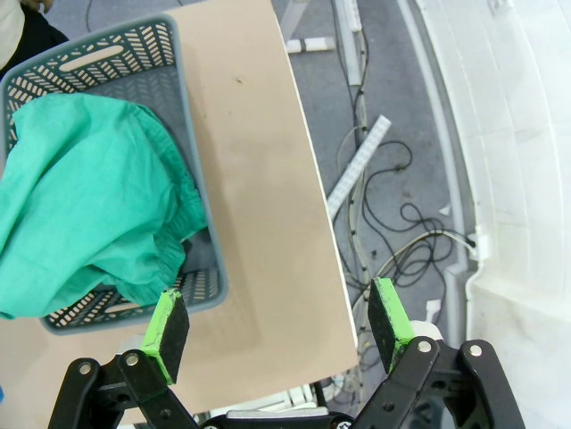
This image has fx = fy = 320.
- measured depth of pixel 435,75 (meters): 1.4
- closer: pixel 161,198 or the green garment at pixel 89,214: green garment at pixel 89,214
- sensor-to-pixel 32,312 distance (meters): 0.2
- distance camera to pixel 437,72 (meters): 1.4
- the green garment at pixel 89,214–pixel 385,53 distance (meters): 1.5
